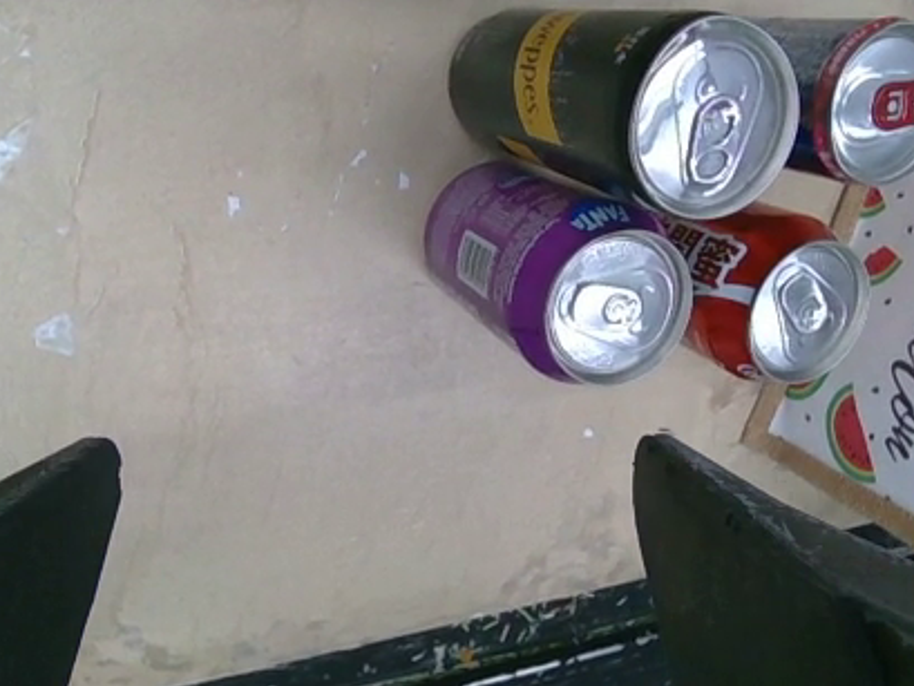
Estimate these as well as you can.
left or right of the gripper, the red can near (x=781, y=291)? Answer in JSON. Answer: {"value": "right"}
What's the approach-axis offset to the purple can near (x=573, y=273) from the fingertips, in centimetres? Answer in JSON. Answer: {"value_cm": 11.3}
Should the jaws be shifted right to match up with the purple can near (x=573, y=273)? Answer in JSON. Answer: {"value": true}
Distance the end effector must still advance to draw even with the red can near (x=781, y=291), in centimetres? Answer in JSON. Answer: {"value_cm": 12.7}
